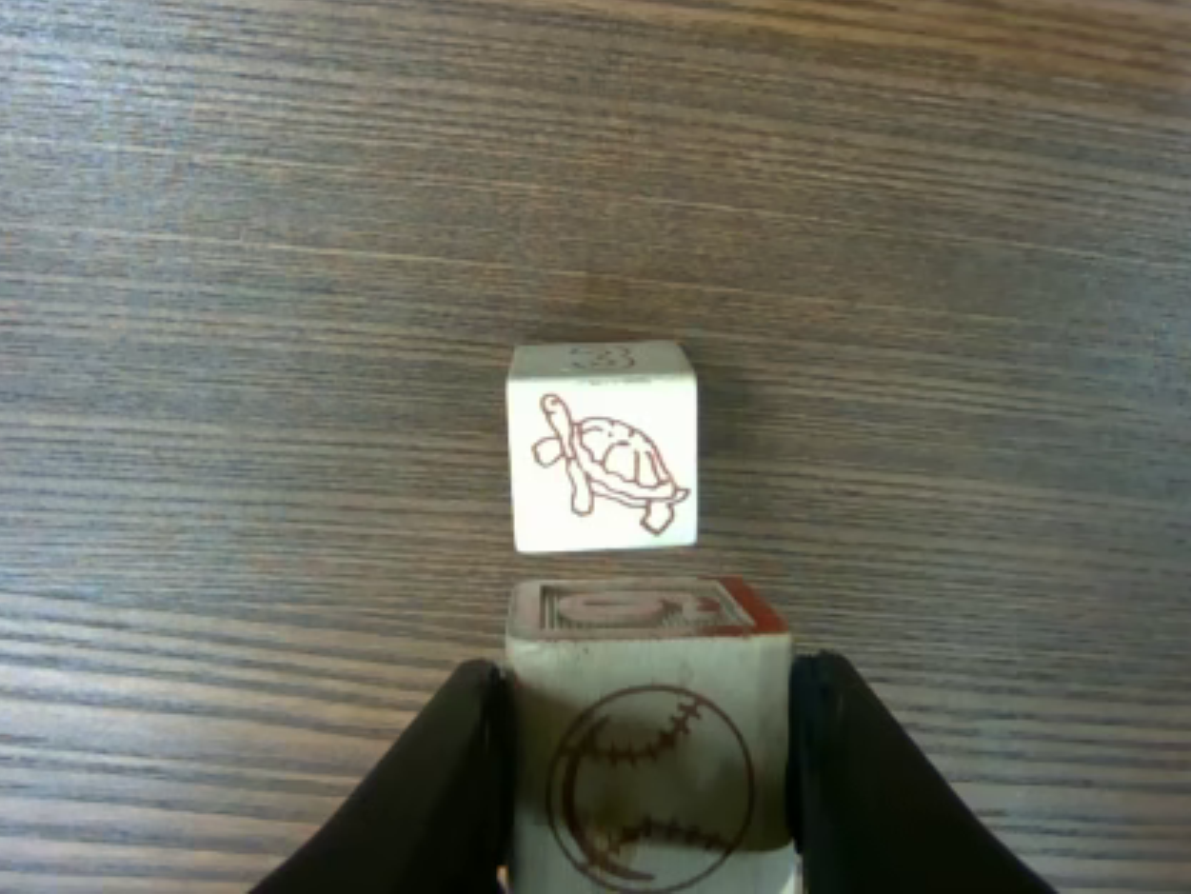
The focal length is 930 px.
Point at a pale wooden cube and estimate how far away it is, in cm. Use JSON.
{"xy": [646, 661], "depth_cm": 9.2}
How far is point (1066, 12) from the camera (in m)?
0.167
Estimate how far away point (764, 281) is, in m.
0.174
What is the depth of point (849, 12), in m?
0.165
